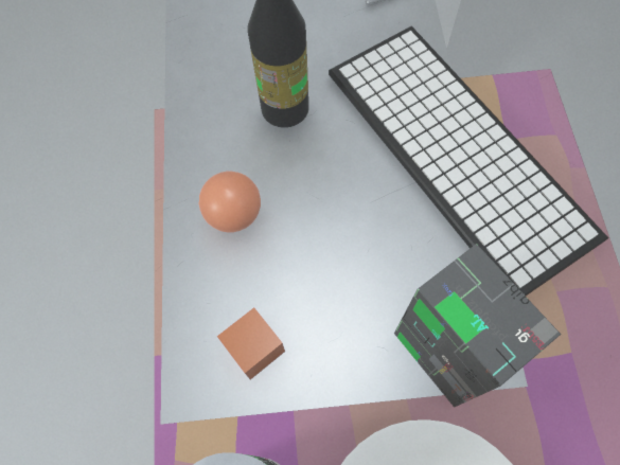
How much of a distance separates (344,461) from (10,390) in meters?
1.043

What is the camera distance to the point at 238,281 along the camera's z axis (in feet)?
2.009

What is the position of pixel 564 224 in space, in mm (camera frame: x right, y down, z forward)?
(278, -9, 611)

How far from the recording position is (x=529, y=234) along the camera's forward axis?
0.608 metres

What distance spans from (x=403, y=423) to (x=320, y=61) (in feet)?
1.479

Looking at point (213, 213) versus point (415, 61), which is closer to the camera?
point (213, 213)

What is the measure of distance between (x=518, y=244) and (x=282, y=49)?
1.059 ft

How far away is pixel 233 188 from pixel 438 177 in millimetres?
234

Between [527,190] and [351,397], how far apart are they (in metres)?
0.301

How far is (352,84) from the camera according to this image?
689 millimetres

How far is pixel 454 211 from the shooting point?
0.623 meters

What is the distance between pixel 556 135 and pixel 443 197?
0.174 meters

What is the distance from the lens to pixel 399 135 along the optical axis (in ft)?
2.163

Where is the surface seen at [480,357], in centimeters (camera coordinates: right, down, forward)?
(12.7, 9.3, 41.7)

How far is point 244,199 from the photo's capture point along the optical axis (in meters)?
0.585

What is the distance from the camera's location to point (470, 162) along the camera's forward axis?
25.32 inches

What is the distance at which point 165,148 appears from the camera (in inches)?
26.72

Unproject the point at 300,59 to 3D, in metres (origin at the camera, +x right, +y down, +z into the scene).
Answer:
(-0.010, -0.182, 0.588)

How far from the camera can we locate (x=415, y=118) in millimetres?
671
